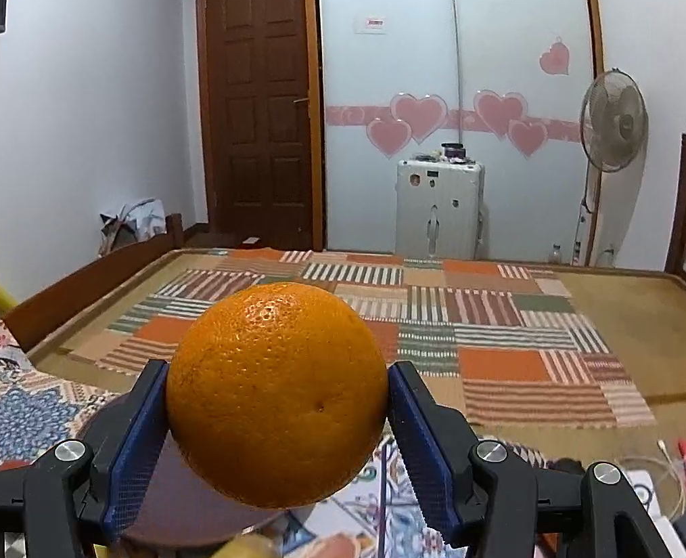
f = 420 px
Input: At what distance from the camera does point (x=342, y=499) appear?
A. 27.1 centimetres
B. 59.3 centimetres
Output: A
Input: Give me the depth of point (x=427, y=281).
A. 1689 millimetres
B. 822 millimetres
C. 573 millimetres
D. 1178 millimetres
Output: D
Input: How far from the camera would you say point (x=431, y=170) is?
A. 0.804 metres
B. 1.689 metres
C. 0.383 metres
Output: B
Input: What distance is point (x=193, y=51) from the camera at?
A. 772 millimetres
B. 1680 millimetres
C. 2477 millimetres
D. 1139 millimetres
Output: C
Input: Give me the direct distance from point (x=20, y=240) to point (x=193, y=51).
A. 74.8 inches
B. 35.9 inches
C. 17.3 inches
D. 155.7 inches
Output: A
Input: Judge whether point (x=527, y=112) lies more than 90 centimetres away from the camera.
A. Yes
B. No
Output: A
